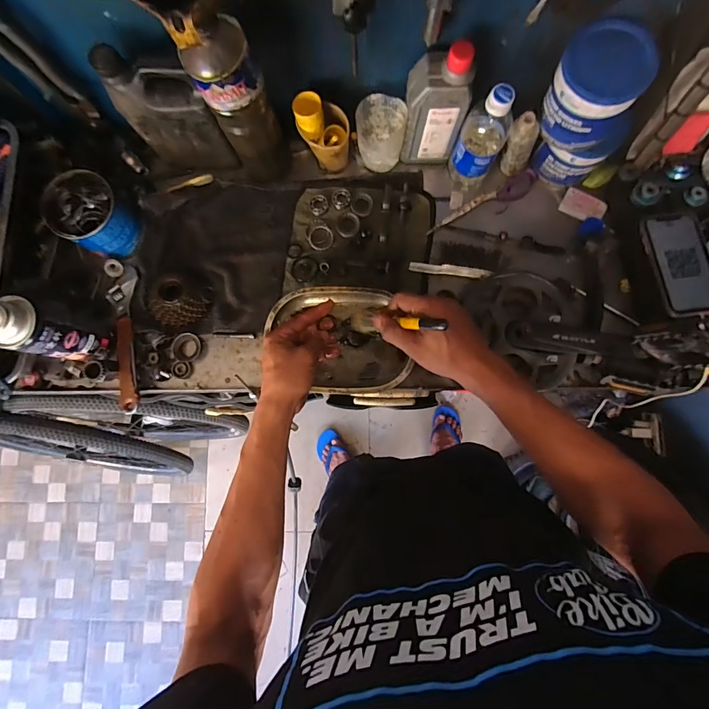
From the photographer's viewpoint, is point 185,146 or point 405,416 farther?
point 405,416

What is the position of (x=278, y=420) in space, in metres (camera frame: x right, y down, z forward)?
(-0.085, 0.074, 0.426)

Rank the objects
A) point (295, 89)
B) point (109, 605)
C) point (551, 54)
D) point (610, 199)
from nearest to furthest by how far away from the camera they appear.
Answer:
point (551, 54)
point (295, 89)
point (610, 199)
point (109, 605)

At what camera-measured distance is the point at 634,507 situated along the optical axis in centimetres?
34.5

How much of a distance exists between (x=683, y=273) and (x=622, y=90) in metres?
0.253

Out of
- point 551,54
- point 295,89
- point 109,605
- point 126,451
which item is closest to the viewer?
point 551,54

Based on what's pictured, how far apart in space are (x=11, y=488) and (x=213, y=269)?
148.6cm

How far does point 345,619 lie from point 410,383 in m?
0.356

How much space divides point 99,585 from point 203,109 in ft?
5.310

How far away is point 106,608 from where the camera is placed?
1.357m

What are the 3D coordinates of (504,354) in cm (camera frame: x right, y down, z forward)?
(21.5, 0.0, 54.6)

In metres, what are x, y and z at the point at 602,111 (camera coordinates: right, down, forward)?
(0.293, -0.287, 0.449)

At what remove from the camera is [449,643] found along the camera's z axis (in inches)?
8.44

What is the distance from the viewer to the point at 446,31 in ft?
1.517

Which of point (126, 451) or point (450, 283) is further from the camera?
point (126, 451)

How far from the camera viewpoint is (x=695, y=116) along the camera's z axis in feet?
1.736

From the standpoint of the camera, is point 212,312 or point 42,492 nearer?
point 212,312

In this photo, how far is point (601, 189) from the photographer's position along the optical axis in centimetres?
60.8

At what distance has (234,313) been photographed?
0.597 metres

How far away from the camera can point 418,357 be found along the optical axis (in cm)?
43.5

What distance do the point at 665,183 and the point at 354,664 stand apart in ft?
2.361

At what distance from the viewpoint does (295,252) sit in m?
0.611

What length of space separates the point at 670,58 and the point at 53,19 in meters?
0.719
